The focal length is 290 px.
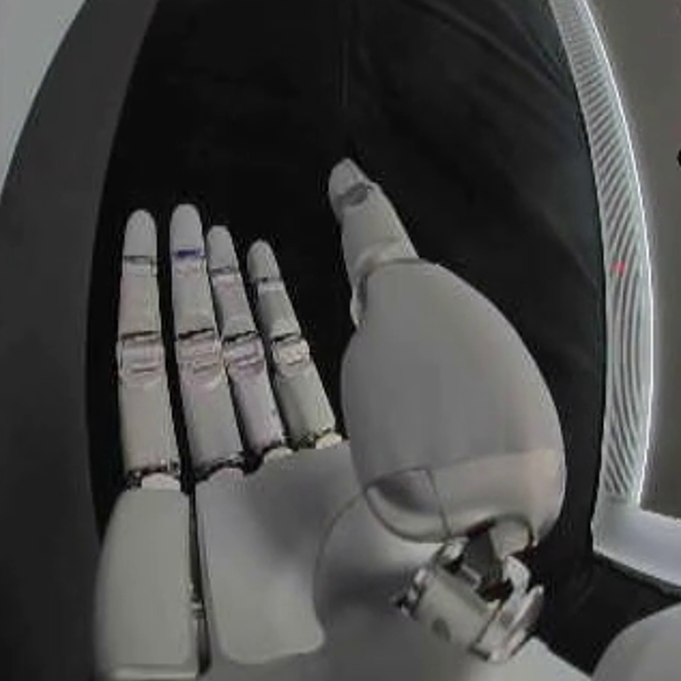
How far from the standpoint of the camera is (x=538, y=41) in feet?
2.922

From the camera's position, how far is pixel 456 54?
28.66 inches

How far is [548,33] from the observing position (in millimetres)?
932

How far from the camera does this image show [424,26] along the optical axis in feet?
2.279
